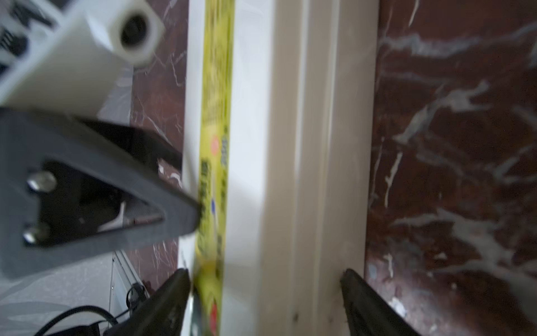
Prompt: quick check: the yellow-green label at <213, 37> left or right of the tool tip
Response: left

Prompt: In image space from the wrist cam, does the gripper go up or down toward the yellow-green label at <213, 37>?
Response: up

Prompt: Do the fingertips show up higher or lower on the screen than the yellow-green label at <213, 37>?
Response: lower

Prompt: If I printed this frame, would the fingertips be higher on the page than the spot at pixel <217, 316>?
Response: yes

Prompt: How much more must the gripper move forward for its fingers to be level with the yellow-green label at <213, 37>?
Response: about 4.3 centimeters

